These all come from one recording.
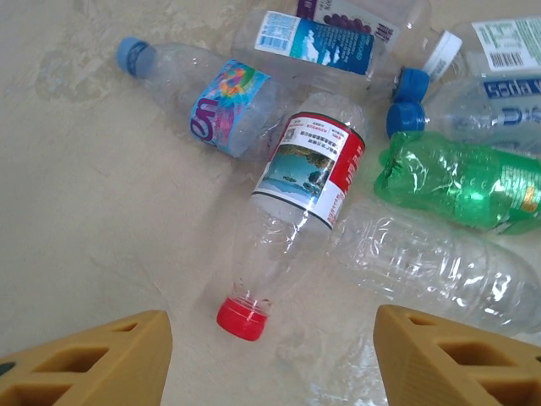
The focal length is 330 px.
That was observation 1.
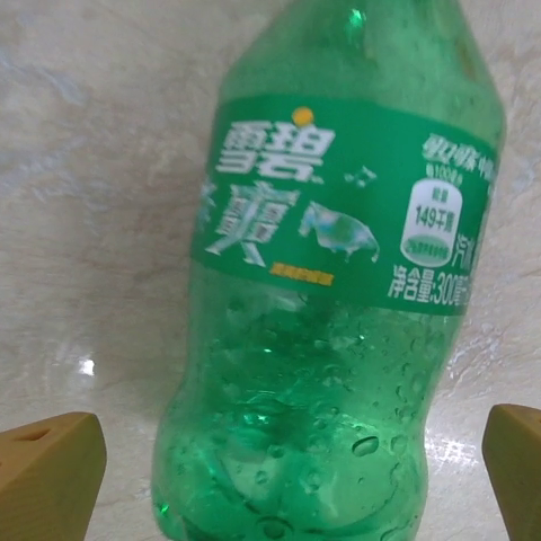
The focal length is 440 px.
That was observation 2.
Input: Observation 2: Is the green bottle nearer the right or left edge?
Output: Right.
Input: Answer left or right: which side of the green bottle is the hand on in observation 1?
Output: Left.
